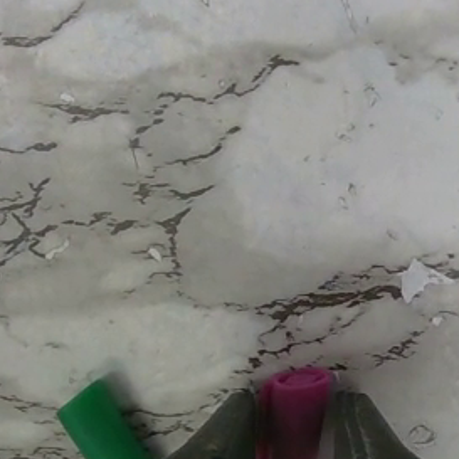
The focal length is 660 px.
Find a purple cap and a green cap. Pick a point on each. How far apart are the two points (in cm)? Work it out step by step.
Purple cap: at (293, 451), depth ≈ 14.7 cm
Green cap: at (106, 436), depth ≈ 14.6 cm
Difference in the image plane ≈ 4.1 cm
Depth difference = 14.7 − 14.6 = 0.1 cm
Distance = √(difference in the image plane² + depth difference²) = √(4.1² + 0.1²) = 4.1 cm
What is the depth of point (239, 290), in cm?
14.3
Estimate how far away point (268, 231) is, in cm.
13.9
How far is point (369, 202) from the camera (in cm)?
13.6
